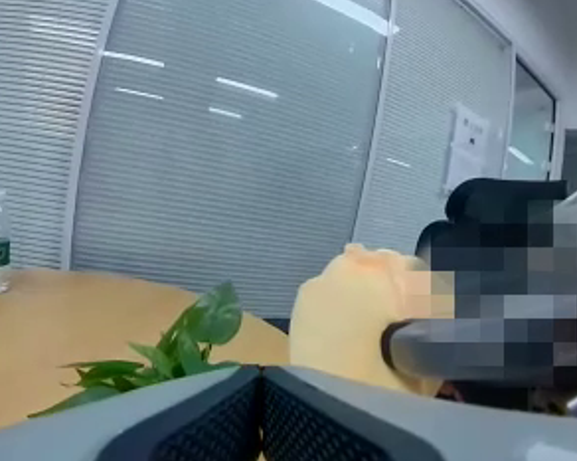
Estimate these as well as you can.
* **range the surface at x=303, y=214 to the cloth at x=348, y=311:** 1025 millimetres.
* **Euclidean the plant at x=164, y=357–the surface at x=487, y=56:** 2252 millimetres.
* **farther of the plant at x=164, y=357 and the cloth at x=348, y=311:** The plant.
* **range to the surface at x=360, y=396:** 86 millimetres.
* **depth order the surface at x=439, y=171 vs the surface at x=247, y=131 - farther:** The surface at x=439, y=171.
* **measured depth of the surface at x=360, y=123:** 1221 millimetres.
